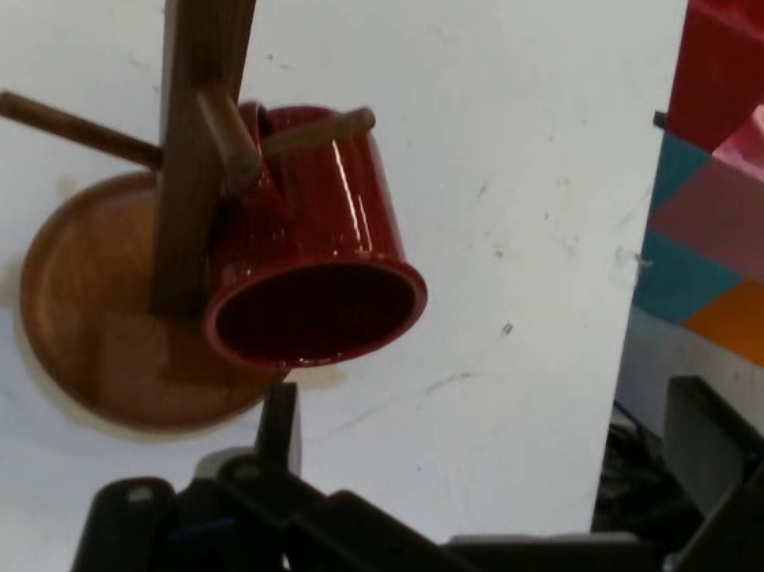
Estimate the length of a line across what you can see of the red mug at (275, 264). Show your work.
Real size ~ 8.3 cm
Endpoints: (209, 280), (398, 236)
Size in pixels = sqrt((398 - 209)**2 + (280 - 236)**2) = 194 px
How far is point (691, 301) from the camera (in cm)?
120.8
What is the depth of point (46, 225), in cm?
43.4
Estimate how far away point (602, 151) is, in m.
0.57
